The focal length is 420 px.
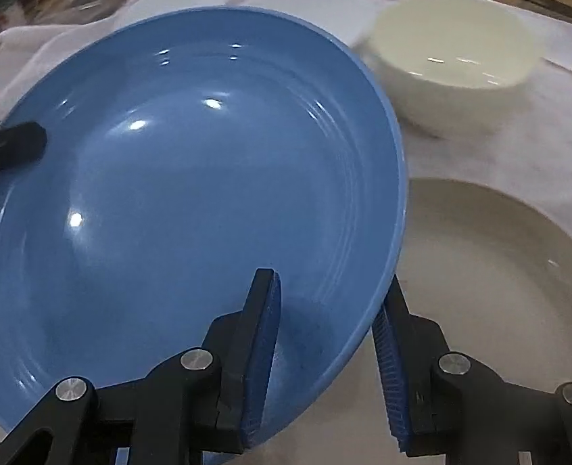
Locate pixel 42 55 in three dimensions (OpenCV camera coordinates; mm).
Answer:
(-304, -202, 413)

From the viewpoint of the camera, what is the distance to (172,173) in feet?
0.55

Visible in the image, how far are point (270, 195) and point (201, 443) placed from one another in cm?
9.9

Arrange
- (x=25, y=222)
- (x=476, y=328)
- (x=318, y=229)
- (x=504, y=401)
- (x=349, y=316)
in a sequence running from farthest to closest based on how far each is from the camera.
(x=476, y=328) > (x=25, y=222) > (x=318, y=229) > (x=349, y=316) > (x=504, y=401)

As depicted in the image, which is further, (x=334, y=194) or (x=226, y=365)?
(x=334, y=194)

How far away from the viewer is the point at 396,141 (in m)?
0.12

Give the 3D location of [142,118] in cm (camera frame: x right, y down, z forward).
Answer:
(-6.8, -5.1, 18.1)

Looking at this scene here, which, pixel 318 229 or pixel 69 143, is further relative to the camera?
pixel 69 143

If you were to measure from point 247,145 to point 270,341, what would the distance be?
0.09 m

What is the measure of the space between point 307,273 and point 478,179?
0.17m

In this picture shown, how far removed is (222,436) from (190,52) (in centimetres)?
16.6

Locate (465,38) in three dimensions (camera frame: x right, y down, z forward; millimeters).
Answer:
(137, -146, 272)

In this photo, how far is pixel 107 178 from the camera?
0.572ft

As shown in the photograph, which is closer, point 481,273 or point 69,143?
point 69,143

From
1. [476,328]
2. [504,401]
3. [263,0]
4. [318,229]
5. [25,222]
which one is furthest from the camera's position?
[263,0]

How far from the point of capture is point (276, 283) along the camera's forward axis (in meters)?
0.12

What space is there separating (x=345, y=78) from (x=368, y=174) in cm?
3.8

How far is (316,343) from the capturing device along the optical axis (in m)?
0.12

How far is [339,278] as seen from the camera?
12.8 cm

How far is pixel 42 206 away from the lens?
0.563 feet

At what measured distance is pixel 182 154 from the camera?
17.1 cm

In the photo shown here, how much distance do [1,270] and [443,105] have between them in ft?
0.82

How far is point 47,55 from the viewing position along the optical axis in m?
0.42
